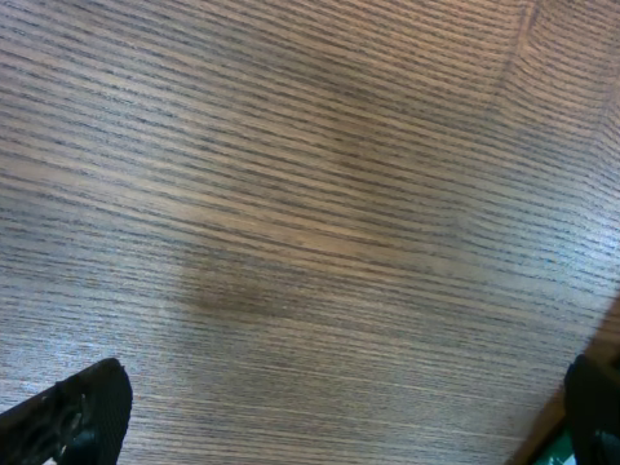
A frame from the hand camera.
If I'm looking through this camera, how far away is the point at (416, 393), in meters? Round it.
Its depth is about 0.14 m.
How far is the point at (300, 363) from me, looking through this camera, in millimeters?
135 mm or so.
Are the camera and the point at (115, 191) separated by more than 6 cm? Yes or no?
Yes.
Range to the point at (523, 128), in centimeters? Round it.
Approximately 12 cm.
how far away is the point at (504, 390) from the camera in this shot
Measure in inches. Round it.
About 6 in.
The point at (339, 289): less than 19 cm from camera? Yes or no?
Yes.
